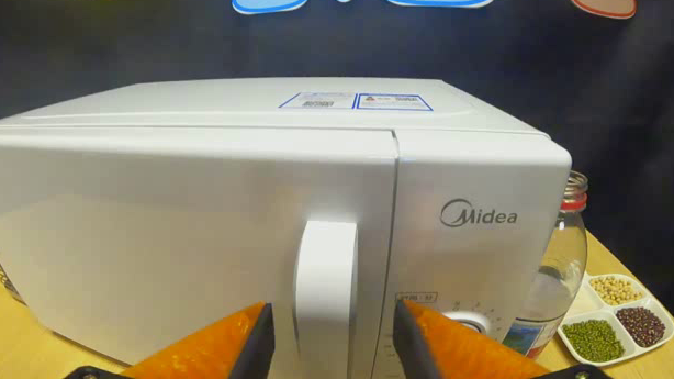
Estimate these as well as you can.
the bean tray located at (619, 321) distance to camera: 10.5 inches
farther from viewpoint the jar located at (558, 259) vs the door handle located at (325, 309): the jar
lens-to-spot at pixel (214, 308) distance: 6.3 inches
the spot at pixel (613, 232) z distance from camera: 18.8 inches
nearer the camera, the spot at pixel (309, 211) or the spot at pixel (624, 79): the spot at pixel (309, 211)
